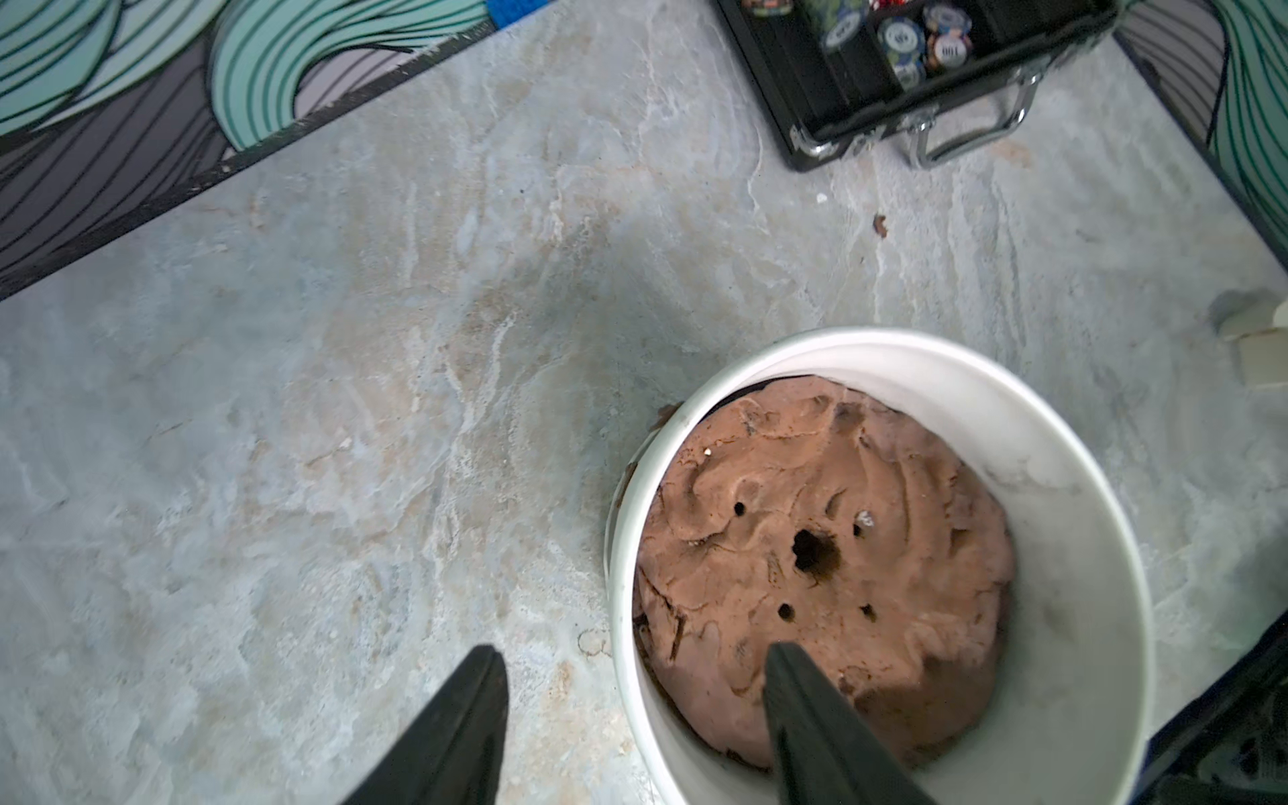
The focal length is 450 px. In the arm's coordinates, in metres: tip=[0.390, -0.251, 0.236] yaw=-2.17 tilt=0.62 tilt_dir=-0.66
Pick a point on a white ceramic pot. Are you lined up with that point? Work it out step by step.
White ceramic pot: pixel (1053, 747)
Going straight down, the gripper lands at: (629, 583)
Gap right in the picture ~ 0.172 m
Gap up in the picture ~ -0.066 m
Picture right, in the arm's axes = (cos(yaw), sin(yaw)) = (cos(-2.17), sin(-2.17)) = (-0.564, -0.826)
Picture up, in the arm's axes = (-sin(yaw), cos(yaw)) = (0.826, -0.564)
Move = gap right * picture right + gap up * picture up = 0.172 * (-0.564, -0.826) + (-0.066) * (0.826, -0.564) = (-0.152, -0.105) m
New position = tip + move = (0.390, -0.251) + (-0.152, -0.105) = (0.238, -0.356) m
Length of the move = sqrt((-0.152)**2 + (-0.105)**2) = 0.185 m
Lined up (within 0.02 m)? 0.185 >= 0.02, so no
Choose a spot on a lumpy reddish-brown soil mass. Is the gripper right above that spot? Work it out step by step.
Lumpy reddish-brown soil mass: pixel (825, 529)
Going straight down, the gripper lands at: (629, 583)
Gap right in the picture ~ 0.095 m
Gap up in the picture ~ 0.013 m
Picture right, in the arm's axes = (cos(yaw), sin(yaw)) = (cos(-2.17), sin(-2.17)) = (-0.564, -0.826)
Picture up, in the arm's axes = (-sin(yaw), cos(yaw)) = (0.826, -0.564)
Move = gap right * picture right + gap up * picture up = 0.095 * (-0.564, -0.826) + 0.013 * (0.826, -0.564) = (-0.043, -0.086) m
New position = tip + move = (0.390, -0.251) + (-0.043, -0.086) = (0.347, -0.337) m
Length of the move = sqrt((-0.043)**2 + (-0.086)**2) = 0.096 m
Lined up (within 0.02 m)? 0.096 >= 0.02, so no
